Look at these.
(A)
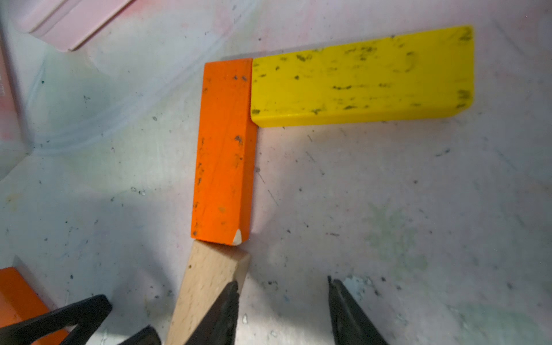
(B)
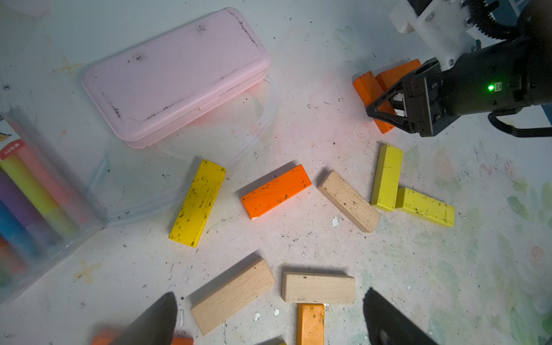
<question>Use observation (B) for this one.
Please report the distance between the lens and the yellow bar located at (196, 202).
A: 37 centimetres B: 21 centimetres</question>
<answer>B: 21 centimetres</answer>
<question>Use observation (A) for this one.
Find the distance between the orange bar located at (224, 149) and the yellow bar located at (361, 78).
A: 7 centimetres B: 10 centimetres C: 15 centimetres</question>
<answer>A: 7 centimetres</answer>
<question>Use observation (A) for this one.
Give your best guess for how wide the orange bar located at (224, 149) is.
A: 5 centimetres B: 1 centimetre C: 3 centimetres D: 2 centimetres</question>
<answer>C: 3 centimetres</answer>
